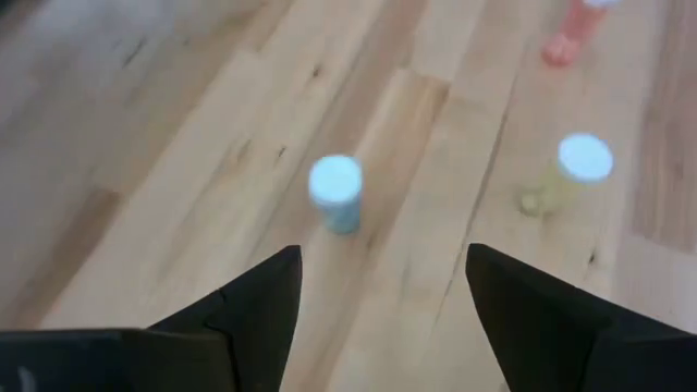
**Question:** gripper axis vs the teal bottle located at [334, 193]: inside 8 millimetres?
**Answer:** No

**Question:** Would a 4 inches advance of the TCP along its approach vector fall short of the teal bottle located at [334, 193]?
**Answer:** No

